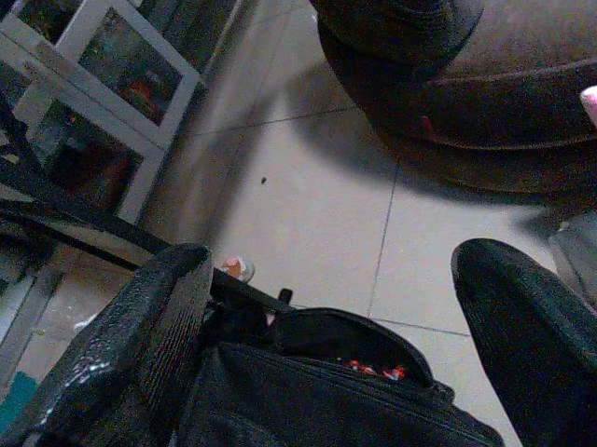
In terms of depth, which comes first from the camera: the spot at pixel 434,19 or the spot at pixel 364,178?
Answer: spot at pixel 434,19
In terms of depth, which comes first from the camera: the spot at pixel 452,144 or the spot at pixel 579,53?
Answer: spot at pixel 579,53
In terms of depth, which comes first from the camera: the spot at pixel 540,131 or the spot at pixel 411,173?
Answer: spot at pixel 540,131
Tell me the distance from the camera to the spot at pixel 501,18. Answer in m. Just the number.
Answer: 0.463
